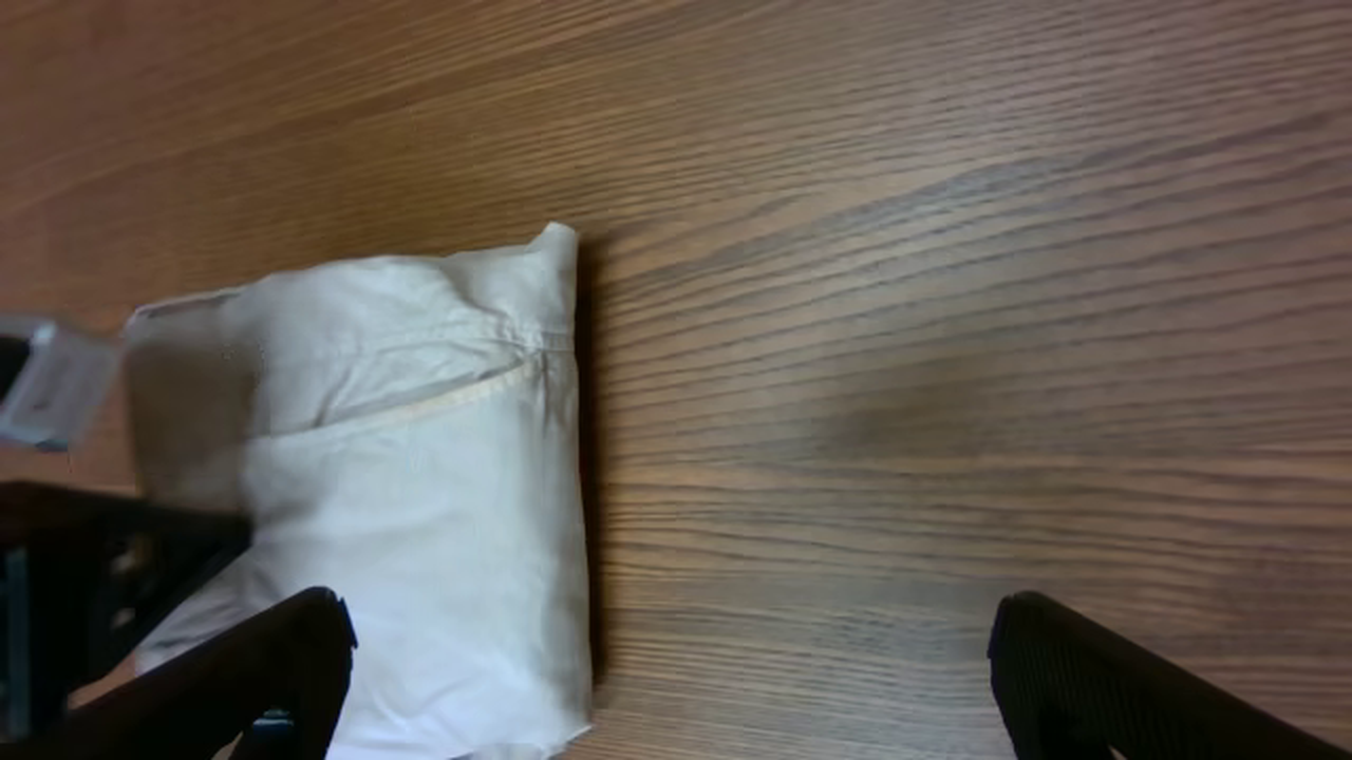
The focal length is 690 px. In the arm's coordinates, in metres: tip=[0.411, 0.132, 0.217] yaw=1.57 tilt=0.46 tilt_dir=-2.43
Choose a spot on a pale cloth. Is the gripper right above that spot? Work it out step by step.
Pale cloth: pixel (353, 389)
Going straight down, the gripper lands at: (829, 415)
Error right in the image ≈ -0.204 m
Error up in the image ≈ 0.011 m
Image right, in the arm's axes = (cos(yaw), sin(yaw)) = (cos(1.57), sin(1.57)) = (0.001, 1.000)
Image up, in the arm's axes = (-sin(yaw), cos(yaw)) = (-1.000, 0.001)
Move = error right · image right + error up · image up = -0.204 · (0.001, 1.000) + 0.011 · (-1.000, 0.001) = (-0.011, -0.204) m
New position = tip + move = (0.411, 0.132) + (-0.011, -0.204) = (0.400, -0.072) m
Distance to move = √((-0.011)² + (-0.204)²) = 0.204 m
Lined up (within 0.02 m)? 0.204 ≥ 0.02, so no
